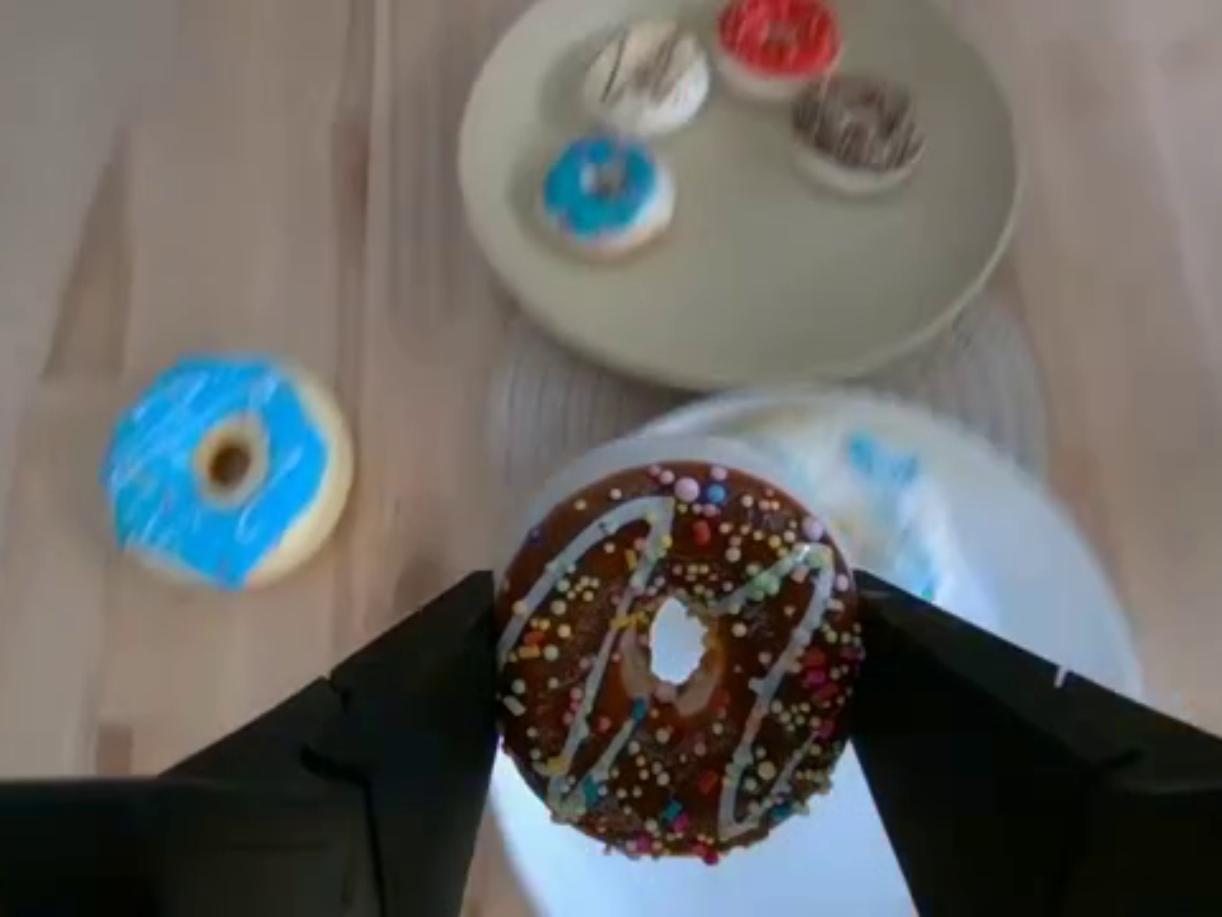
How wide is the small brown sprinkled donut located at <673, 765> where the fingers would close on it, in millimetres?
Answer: Roughly 40 millimetres.
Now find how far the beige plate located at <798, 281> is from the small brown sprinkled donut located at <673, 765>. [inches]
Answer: About 9.3 inches apart.
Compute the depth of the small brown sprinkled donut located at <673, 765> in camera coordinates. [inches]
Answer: It's roughly 3.6 inches from the lens.
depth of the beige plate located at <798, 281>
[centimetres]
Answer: It's 29.8 centimetres away.
